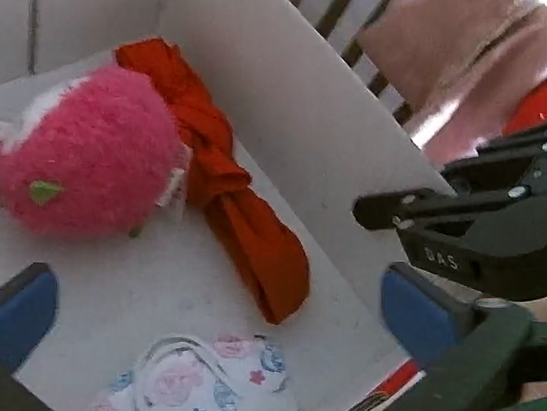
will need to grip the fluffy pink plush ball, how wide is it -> 3.6 inches
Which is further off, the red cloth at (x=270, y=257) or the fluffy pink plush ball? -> The red cloth
